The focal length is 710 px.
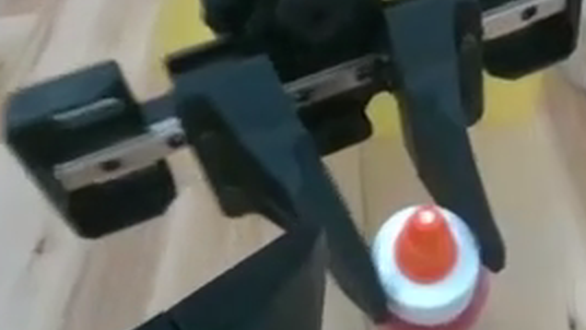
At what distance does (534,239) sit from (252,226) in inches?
4.93

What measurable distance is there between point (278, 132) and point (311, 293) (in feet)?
0.342

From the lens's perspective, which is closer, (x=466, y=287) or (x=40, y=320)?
(x=466, y=287)

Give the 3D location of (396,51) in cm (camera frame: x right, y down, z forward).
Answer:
(3.0, -3.2, 19.9)

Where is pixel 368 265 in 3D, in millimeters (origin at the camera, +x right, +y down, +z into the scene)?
(19, 25, 176)

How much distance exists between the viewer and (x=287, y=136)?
19.4cm

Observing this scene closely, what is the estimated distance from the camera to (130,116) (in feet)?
0.713

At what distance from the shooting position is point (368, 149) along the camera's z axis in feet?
1.146

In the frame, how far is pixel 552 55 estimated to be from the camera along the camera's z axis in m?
0.243

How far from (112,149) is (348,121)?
0.248 feet

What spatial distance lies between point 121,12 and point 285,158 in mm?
342

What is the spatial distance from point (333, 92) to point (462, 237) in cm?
7.7

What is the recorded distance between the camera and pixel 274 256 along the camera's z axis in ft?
0.307

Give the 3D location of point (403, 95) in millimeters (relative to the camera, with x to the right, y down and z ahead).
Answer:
(32, -20, 198)

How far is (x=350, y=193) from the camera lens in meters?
0.330

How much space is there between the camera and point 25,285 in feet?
1.087

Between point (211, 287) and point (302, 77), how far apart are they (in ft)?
0.485

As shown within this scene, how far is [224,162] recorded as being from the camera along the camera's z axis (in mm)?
214

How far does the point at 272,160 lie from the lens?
192mm
